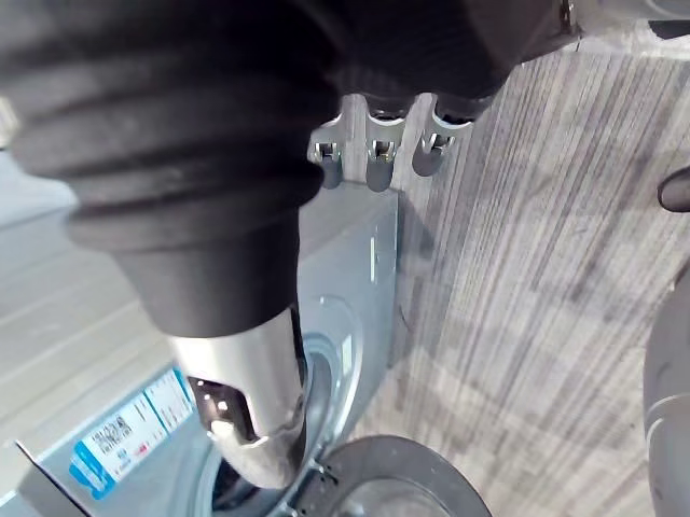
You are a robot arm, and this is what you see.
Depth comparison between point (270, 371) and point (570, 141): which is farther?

point (570, 141)

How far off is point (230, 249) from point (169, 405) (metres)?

0.307

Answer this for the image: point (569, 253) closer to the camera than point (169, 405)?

No.

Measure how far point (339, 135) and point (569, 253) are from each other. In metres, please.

0.600

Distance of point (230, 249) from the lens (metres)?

0.048

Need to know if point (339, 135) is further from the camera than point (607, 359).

No.

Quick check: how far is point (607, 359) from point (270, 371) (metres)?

0.795

